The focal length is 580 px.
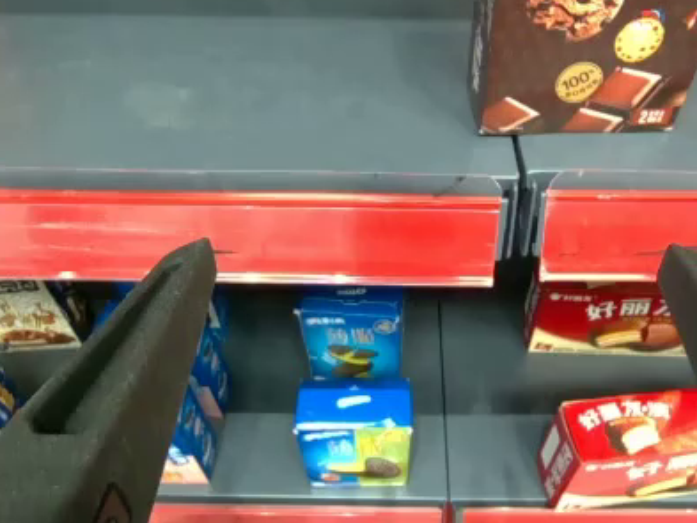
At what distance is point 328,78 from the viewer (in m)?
0.297

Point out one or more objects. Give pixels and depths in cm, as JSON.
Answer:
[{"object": "brown box", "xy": [598, 39], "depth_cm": 22.2}]

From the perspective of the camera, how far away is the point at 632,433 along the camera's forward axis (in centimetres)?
44.8

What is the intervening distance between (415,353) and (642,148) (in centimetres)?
42.6

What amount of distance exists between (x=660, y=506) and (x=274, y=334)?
42.8 cm

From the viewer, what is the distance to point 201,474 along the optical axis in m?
0.547

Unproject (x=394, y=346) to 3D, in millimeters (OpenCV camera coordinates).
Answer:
(47, 84, 567)

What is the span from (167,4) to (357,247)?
0.695ft

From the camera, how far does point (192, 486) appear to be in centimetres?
55.9

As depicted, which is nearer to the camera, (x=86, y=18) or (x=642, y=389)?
(x=86, y=18)

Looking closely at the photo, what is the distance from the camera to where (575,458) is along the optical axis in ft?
1.477

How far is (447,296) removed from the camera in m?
0.679

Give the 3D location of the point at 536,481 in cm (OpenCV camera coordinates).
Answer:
(18.3, 21.4, 54.1)

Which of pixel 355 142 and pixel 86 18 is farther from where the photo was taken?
pixel 86 18

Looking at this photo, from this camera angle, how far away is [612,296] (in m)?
0.560

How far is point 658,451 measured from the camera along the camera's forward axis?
1.433ft

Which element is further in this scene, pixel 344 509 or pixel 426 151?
pixel 344 509

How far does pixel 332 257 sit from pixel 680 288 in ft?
0.539
